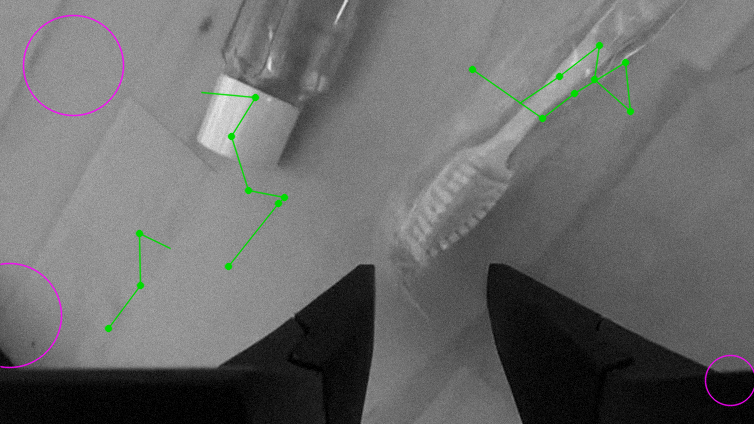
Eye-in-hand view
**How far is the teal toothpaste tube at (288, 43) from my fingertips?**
6.8cm, roughly.

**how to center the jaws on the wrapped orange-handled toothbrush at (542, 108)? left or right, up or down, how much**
Translate 2.7cm to the right and 4.2cm up.

